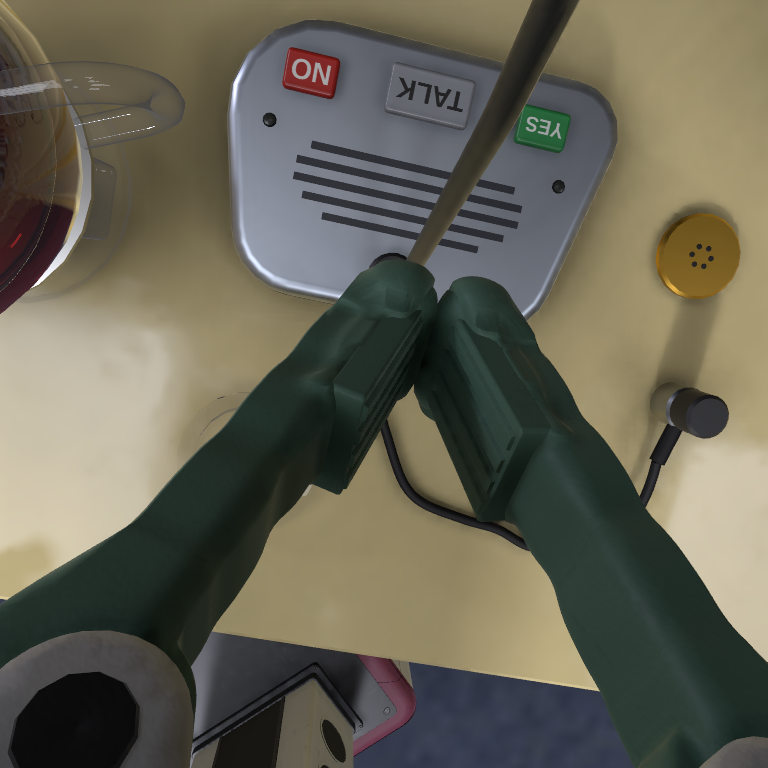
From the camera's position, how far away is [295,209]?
284 millimetres

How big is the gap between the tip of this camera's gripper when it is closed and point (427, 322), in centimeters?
1.4

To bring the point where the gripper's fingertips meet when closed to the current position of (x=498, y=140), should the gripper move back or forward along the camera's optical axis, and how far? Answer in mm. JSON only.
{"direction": "back", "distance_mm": 20}

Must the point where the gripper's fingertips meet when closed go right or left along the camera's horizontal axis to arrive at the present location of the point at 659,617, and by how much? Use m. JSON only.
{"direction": "right", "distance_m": 0.024}

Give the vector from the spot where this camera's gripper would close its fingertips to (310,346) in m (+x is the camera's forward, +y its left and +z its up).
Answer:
(-0.030, 0.020, -0.006)

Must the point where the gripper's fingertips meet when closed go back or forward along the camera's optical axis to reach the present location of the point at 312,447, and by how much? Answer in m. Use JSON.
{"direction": "back", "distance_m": 0.040}

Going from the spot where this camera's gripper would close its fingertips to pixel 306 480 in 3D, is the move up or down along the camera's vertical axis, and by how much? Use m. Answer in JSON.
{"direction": "down", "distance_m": 0.026}

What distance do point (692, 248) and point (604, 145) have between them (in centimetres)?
7.6

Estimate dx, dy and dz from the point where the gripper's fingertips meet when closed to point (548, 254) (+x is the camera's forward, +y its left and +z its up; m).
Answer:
(0.159, -0.065, 0.046)

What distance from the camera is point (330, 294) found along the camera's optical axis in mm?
292

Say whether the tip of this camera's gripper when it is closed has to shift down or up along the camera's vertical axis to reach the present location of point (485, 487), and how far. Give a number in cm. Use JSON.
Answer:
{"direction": "down", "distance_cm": 2.8}

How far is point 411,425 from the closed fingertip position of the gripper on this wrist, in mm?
204

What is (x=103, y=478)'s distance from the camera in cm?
33.2

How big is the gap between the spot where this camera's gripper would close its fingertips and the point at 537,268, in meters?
0.175

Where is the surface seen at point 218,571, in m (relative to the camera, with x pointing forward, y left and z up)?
(0.073, 0.018, -0.021)

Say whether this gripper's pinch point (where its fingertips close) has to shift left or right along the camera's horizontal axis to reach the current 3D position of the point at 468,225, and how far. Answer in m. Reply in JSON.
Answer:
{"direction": "right", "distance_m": 0.029}

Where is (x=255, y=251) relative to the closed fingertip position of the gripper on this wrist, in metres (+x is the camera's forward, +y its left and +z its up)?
(0.151, 0.064, 0.046)

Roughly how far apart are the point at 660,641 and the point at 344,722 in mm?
945

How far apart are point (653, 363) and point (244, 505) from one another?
30.5cm

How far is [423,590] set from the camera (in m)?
0.353
